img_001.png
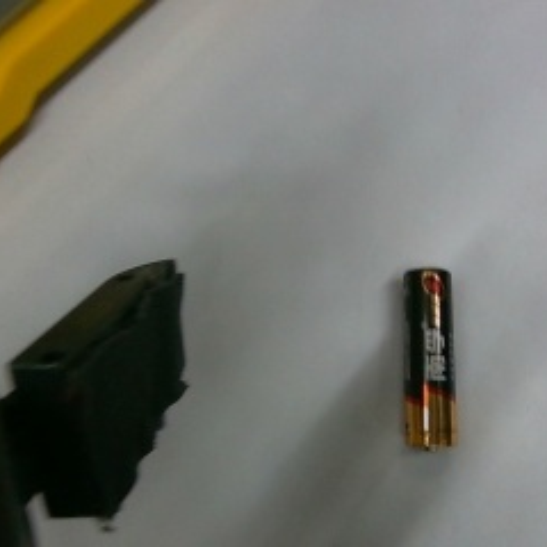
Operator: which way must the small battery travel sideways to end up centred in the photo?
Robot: Left.
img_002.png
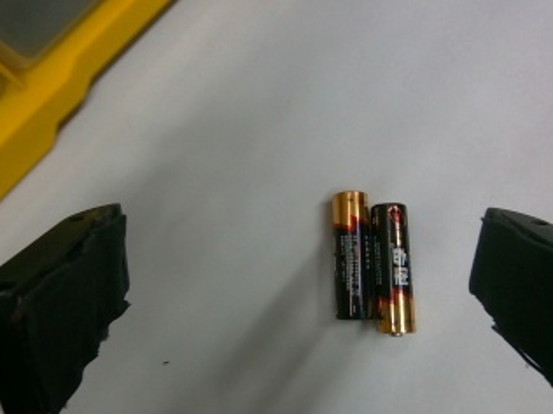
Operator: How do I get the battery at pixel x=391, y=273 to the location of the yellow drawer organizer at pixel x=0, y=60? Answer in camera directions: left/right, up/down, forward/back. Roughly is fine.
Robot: 0.14 m left / 0.08 m up / 0.00 m back.
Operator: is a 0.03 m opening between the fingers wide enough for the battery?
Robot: Yes.
